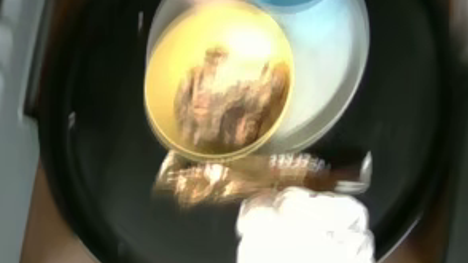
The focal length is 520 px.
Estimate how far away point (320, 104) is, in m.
0.415
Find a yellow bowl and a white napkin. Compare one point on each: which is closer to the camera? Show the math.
Yellow bowl: at (230, 24), depth ≈ 40.6 cm
White napkin: at (303, 228), depth ≈ 34.0 cm
Depths: 34.0 < 40.6
Closer to the camera: white napkin
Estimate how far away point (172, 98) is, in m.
0.428
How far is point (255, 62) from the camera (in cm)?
41.9
